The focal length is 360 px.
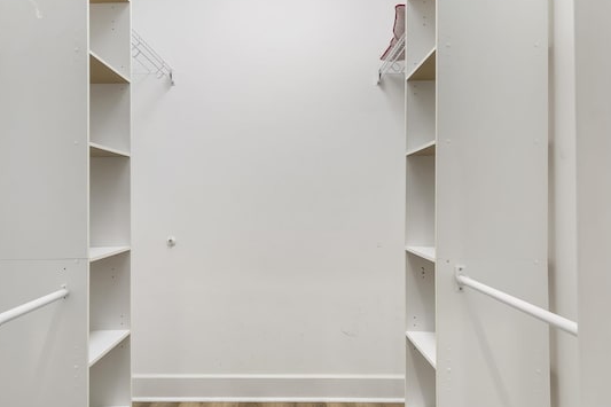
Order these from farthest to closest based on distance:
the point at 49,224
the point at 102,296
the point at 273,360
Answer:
the point at 273,360
the point at 102,296
the point at 49,224

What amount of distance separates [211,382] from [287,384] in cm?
45

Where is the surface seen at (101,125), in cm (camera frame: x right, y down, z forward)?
(-94, -36, 161)

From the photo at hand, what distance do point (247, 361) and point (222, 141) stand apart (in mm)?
1349

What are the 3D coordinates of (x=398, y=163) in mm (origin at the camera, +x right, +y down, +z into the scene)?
(560, -244, 2240)

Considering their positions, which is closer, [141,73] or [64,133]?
[64,133]

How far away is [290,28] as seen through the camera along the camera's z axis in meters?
2.23

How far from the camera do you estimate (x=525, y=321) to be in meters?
1.24

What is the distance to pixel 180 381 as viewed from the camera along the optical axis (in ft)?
6.93

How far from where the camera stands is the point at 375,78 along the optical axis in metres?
2.24

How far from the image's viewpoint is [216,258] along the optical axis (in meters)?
2.18

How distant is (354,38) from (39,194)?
188cm

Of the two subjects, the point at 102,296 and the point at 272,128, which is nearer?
the point at 102,296

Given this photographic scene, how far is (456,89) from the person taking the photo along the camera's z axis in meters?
1.25

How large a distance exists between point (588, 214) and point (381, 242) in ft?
5.16

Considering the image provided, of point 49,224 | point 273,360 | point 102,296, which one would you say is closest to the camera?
point 49,224

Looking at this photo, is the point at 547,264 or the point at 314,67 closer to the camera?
the point at 547,264

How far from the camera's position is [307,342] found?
2186mm

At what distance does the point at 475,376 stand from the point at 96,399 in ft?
5.10

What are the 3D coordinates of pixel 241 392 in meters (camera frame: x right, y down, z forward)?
(-0.39, 1.14, 2.13)

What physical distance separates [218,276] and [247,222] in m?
0.37

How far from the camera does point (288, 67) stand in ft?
7.28

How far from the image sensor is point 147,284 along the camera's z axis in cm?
216
